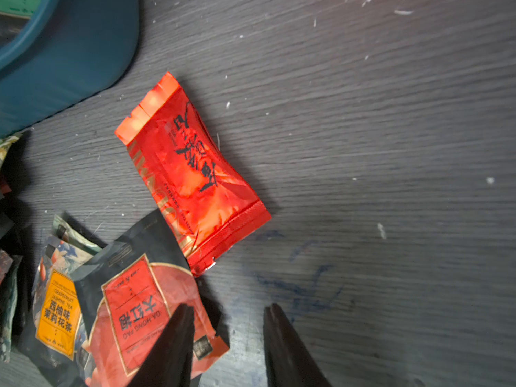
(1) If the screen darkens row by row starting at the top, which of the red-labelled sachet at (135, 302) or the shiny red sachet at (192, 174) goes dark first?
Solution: the shiny red sachet
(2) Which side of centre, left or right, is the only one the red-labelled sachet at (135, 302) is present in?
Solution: left
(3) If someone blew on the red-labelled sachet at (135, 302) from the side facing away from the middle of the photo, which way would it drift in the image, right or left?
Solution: right
